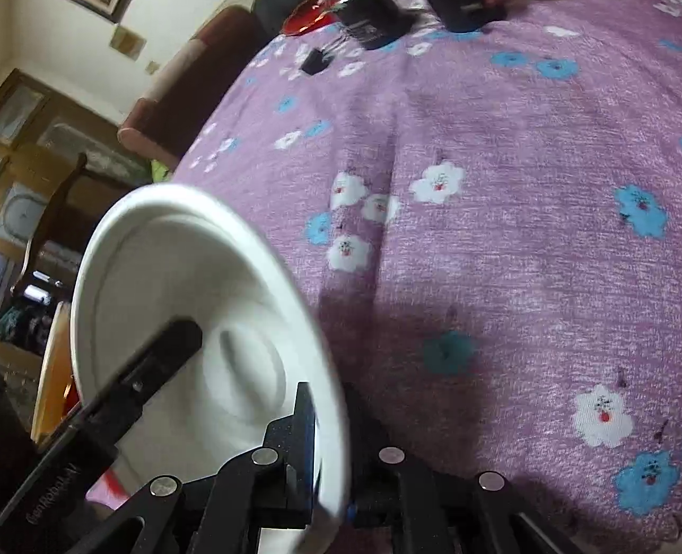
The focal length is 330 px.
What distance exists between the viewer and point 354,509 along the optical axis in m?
0.060

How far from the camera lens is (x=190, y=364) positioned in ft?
0.454

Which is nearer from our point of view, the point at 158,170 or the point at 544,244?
the point at 544,244

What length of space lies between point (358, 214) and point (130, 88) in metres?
3.133

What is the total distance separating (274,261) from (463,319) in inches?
2.71

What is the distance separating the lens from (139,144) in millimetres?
1101

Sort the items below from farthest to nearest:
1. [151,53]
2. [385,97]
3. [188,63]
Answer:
[151,53]
[188,63]
[385,97]

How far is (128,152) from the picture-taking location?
8.664ft

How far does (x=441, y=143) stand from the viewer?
5.61 inches

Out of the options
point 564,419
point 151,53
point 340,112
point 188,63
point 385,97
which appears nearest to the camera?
point 564,419

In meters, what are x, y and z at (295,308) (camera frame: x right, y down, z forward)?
(-0.010, 0.007, 0.070)

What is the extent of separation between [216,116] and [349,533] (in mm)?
556

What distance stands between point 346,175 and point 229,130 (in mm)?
283

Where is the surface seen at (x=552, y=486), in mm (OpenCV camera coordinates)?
(63, 57, 64)

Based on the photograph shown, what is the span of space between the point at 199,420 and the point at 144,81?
9.744 feet

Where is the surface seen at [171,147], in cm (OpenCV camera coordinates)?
(-69.8, -56.7, 116.6)

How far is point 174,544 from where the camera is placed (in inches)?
1.71

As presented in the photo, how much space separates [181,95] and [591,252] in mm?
1528

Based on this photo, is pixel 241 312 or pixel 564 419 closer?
pixel 564 419

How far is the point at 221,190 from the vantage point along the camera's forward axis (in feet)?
0.969

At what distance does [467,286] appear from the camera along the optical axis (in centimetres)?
11.0

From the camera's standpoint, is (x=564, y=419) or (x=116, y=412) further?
(x=116, y=412)

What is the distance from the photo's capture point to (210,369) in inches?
5.44
